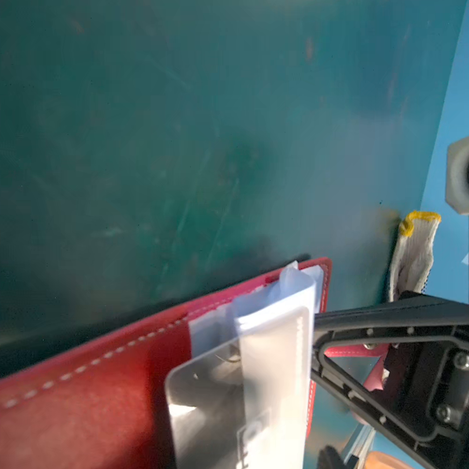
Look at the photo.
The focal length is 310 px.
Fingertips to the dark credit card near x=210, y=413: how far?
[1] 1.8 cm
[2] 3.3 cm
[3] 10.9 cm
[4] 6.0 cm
1
